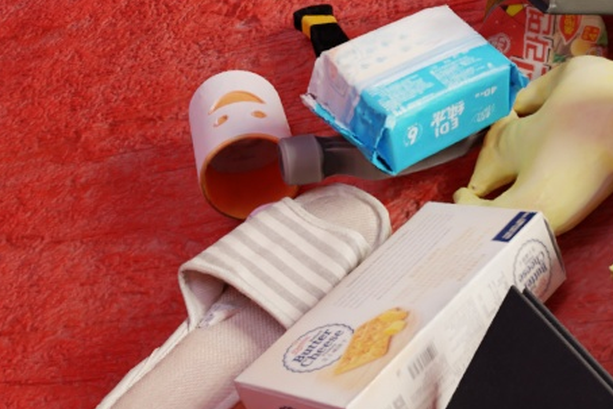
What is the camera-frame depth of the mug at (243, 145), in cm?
102.1
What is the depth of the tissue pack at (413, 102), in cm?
88.7
